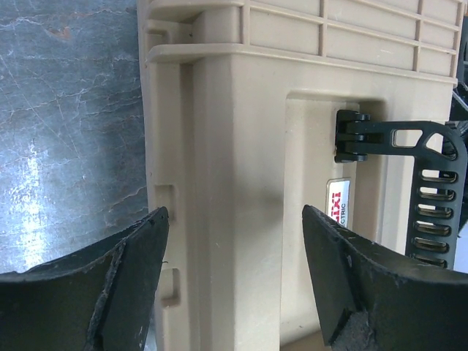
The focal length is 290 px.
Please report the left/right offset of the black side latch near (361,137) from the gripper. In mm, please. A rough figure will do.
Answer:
Right by 80 mm.
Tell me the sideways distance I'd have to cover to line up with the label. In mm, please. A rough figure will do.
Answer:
Right by 72 mm.
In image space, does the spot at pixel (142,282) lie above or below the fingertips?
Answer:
Below.
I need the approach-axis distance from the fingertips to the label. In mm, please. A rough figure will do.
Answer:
41 mm.
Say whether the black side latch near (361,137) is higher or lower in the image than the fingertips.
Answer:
Higher.
